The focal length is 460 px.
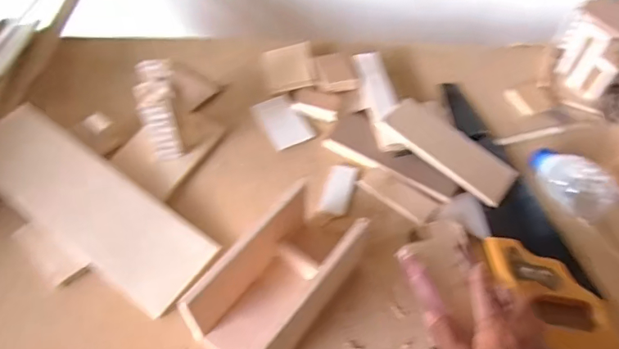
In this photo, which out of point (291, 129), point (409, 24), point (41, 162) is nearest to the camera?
point (41, 162)

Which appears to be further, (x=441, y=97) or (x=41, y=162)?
(x=441, y=97)

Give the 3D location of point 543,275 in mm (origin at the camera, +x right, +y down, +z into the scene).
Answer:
(251, 108, 497)

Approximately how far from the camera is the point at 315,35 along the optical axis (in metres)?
1.047

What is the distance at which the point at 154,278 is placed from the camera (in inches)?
19.87

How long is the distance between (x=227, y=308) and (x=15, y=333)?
214 mm

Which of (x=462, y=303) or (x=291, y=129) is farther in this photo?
(x=291, y=129)

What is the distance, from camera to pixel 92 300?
0.493 meters

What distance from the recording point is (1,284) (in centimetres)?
49.9

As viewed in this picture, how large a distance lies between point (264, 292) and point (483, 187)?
0.294 m

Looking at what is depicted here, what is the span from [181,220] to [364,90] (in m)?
0.312

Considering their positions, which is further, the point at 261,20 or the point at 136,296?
the point at 261,20

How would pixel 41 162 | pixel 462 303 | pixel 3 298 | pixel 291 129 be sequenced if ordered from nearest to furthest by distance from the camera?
1. pixel 462 303
2. pixel 3 298
3. pixel 41 162
4. pixel 291 129

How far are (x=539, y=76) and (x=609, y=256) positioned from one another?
28.2 centimetres

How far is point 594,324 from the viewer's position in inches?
18.80

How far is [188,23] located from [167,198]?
0.567m

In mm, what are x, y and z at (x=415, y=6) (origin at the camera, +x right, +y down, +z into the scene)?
(233, -369, 1018)

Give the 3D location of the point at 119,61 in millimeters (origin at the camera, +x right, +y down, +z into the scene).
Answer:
(-300, -178, 733)

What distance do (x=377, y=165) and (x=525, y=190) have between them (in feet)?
0.615

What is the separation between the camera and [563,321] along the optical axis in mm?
494

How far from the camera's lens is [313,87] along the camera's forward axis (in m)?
0.673

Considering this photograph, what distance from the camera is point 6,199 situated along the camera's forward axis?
0.542m

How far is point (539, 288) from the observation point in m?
0.497
